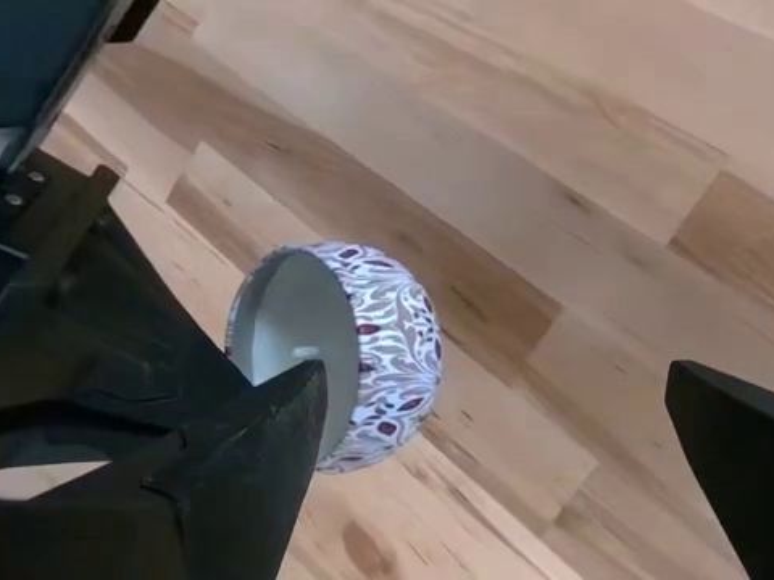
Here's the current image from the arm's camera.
The small round candle cup near (366, 355) sits 0.034 metres from the gripper's fingertips.
